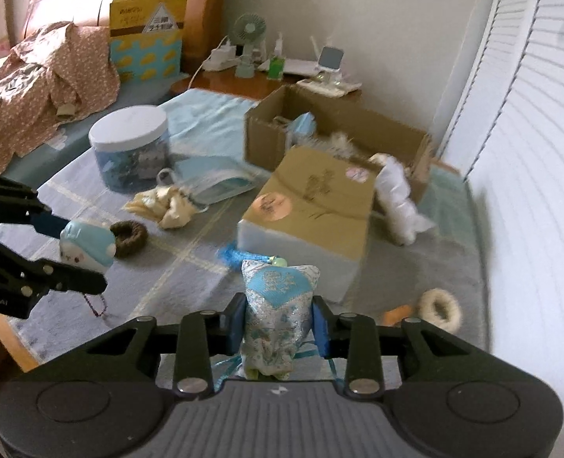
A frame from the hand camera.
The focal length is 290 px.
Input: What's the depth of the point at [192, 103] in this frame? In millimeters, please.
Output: 496 mm or so.
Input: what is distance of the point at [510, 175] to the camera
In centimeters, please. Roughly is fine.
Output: Approximately 31 cm.
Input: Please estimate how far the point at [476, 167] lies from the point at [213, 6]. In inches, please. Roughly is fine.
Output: They're about 36 in apart.
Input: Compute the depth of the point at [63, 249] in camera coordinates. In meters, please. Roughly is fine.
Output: It's roughly 0.16 m from the lens.
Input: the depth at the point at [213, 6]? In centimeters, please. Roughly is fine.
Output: Roughly 74 cm from the viewpoint.
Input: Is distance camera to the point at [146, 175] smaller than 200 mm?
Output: no
